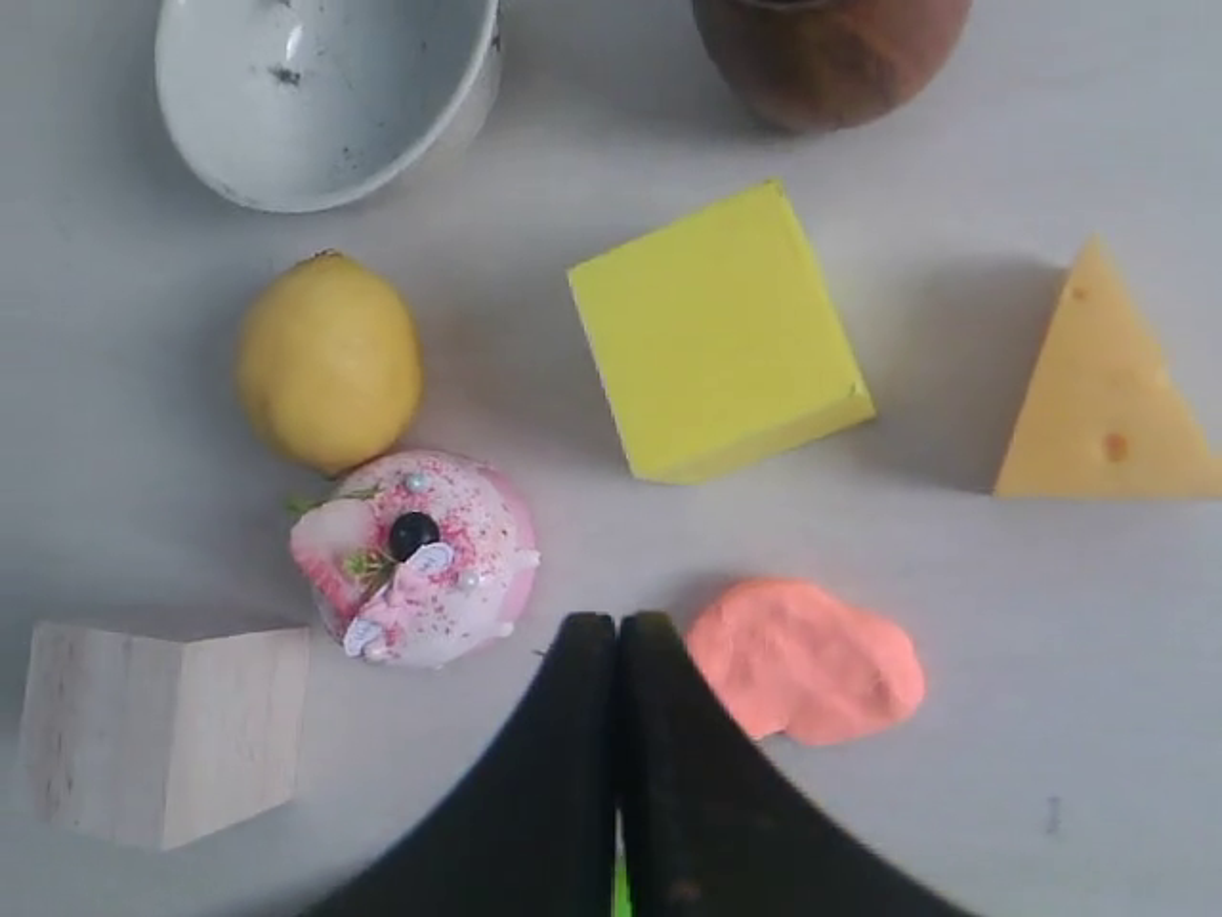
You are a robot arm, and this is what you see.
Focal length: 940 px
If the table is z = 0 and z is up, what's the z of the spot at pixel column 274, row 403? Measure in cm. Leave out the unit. 5.3
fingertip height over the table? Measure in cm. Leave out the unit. 17.5
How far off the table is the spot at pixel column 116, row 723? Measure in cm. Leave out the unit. 6.0
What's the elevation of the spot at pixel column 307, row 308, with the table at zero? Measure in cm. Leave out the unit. 5.2
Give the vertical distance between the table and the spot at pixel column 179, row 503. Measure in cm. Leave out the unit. 0.0
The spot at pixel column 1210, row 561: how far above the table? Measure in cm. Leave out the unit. 0.0
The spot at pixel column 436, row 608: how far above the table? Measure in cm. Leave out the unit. 4.0
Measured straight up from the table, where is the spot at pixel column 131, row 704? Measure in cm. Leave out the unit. 6.0
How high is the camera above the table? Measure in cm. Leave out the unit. 29.2
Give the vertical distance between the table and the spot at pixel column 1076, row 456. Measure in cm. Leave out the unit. 3.4
